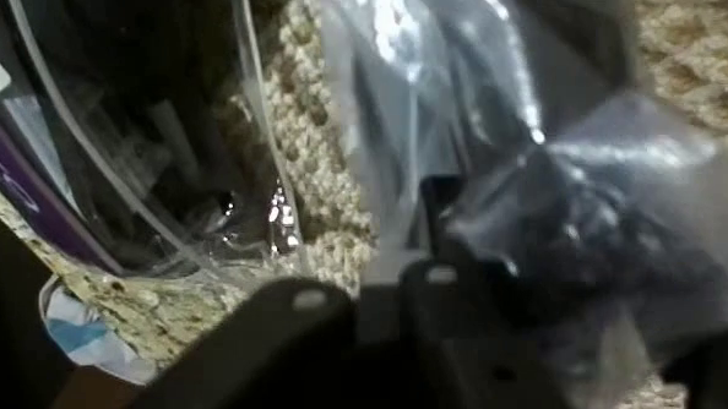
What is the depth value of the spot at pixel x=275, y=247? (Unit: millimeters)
362 mm.

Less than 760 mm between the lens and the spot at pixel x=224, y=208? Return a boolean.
True

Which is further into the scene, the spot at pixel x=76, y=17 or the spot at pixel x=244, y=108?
The spot at pixel x=244, y=108.

